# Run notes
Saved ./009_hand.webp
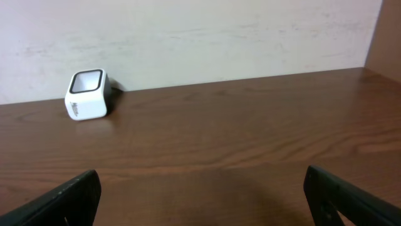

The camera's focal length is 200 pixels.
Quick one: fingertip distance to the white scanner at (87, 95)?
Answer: 444mm
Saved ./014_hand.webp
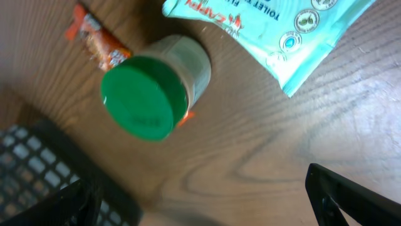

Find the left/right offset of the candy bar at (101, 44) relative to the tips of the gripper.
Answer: left: 112mm
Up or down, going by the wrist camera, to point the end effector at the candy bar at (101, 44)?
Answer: up
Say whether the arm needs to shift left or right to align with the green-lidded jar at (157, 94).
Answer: left
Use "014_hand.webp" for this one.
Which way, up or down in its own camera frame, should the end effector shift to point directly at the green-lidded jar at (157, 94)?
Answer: up
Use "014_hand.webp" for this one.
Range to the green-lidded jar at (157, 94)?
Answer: 144mm
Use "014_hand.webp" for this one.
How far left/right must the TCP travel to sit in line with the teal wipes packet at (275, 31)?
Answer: right: 52mm
